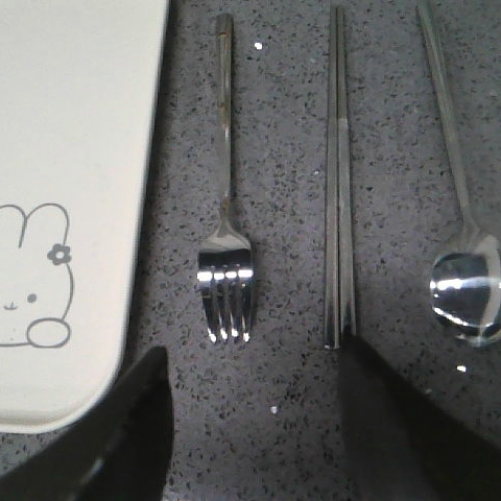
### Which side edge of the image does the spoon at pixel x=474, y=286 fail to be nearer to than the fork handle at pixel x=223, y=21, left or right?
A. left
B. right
A

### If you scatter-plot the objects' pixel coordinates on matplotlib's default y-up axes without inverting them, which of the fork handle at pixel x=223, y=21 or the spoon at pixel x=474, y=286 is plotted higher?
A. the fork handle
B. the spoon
B

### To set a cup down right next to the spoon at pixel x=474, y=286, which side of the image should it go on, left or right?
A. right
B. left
A

